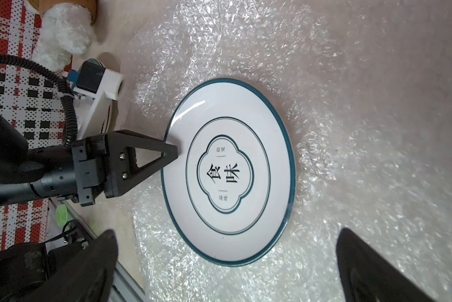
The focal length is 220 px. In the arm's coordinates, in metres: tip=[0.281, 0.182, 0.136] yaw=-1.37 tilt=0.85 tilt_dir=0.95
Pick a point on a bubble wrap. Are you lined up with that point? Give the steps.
Bubble wrap: pixel (384, 42)
Going straight down, the gripper lands at: (309, 198)
Offset right in the image ≈ 0.059 m
Offset up in the image ≈ 0.114 m
Image right, in the arm's axes = (cos(yaw), sin(yaw)) = (cos(-1.37), sin(-1.37)) = (0.199, -0.980)
Image up, in the arm's axes = (-sin(yaw), cos(yaw)) = (0.980, 0.199)
Move = offset right × image right + offset up × image up = 0.059 × (0.199, -0.980) + 0.114 × (0.980, 0.199) = (0.123, -0.035) m
Goal = tip + move = (0.281, 0.182) + (0.123, -0.035) = (0.404, 0.147) m
Length of the move = √(0.123² + (-0.035)²) = 0.128 m
Lined up (within 0.02 m)? 0.128 ≥ 0.02, so no
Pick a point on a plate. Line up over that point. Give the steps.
Plate: pixel (230, 177)
Going straight down, the gripper lands at: (309, 198)
Offset right in the image ≈ -0.084 m
Offset up in the image ≈ 0.009 m
Image right, in the arm's axes = (cos(yaw), sin(yaw)) = (cos(-1.37), sin(-1.37)) = (0.199, -0.980)
Image up, in the arm's axes = (-sin(yaw), cos(yaw)) = (0.980, 0.199)
Move = offset right × image right + offset up × image up = -0.084 × (0.199, -0.980) + 0.009 × (0.980, 0.199) = (-0.008, 0.084) m
Goal = tip + move = (0.281, 0.182) + (-0.008, 0.084) = (0.273, 0.266) m
Length of the move = √((-0.008)² + 0.084²) = 0.084 m
Lined up already (within 0.02 m)? 0.084 ≥ 0.02, so no
